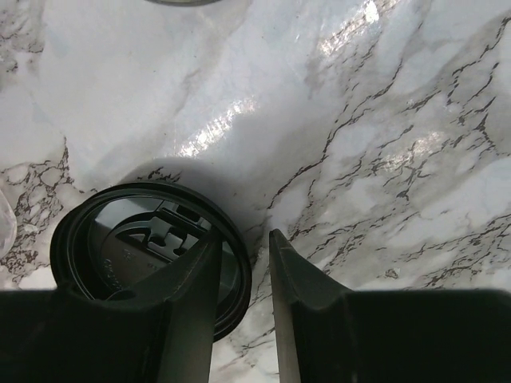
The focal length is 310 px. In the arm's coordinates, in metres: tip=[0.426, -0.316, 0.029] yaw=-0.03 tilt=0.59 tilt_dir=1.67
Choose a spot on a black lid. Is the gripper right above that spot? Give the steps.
Black lid: at (132, 227)
Going straight down, the gripper lands at: (245, 231)
Offset right in the image: about -0.056 m
Offset up in the image: about 0.001 m
Image right, in the arm's axes = (cos(yaw), sin(yaw)) = (cos(-0.03), sin(-0.03)) = (1.000, -0.030)
Image up, in the arm's axes = (-sin(yaw), cos(yaw)) = (0.030, 1.000)
Move = offset right * image right + offset up * image up = -0.056 * (1.000, -0.030) + 0.001 * (0.030, 1.000) = (-0.056, 0.003) m
Target = tip + move = (0.426, -0.316) + (-0.056, 0.003) = (0.370, -0.313) m
Length of the move = sqrt((-0.056)^2 + 0.003^2) = 0.056 m
Lined up (within 0.02 m)? 0.056 >= 0.02, so no
